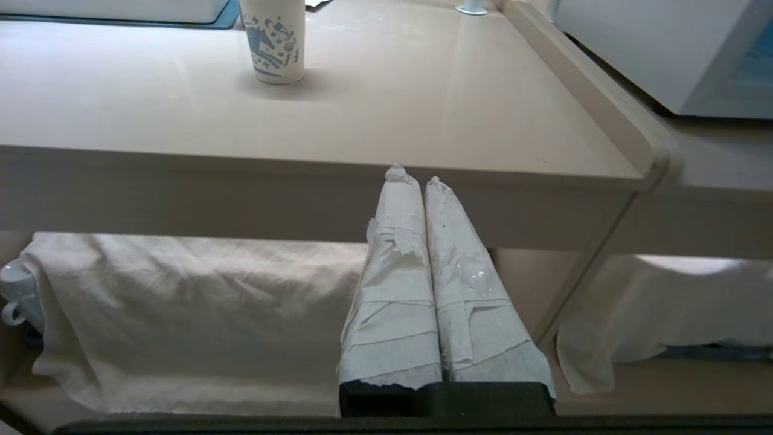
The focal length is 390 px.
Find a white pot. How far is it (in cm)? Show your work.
Location: (278, 37)
Edge pixels: (249, 41), (304, 41)
Size in the image = 304 - 249 = 55 px
Real size: about 5.4 cm
Depth = focal length * real size / size in the image = 390 * 5.4 / 55 = 38.3 cm
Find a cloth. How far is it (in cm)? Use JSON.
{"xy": [194, 322], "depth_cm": 64.0}
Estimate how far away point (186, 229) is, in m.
0.37
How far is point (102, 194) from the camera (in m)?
0.34
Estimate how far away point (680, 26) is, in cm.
40.6
